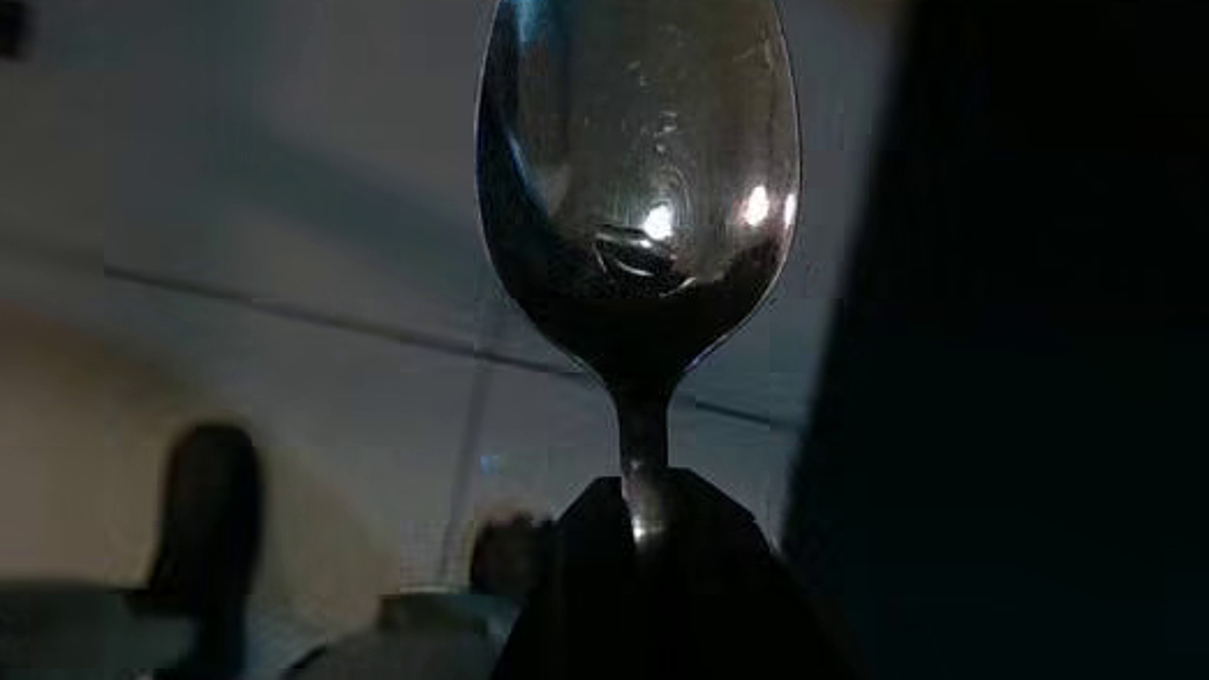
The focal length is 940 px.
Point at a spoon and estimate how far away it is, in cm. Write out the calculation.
Location: (641, 132)
Edge pixels: (477, 194), (798, 194)
Size in pixels = 798 − 477 = 321 px
True size ≈ 3.9 cm
Depth = focal length × true size / size in pixels = 940 × 3.9 / 321 = 11.4 cm
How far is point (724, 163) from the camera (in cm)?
10.9
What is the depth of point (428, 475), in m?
0.641
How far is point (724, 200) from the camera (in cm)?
10.9
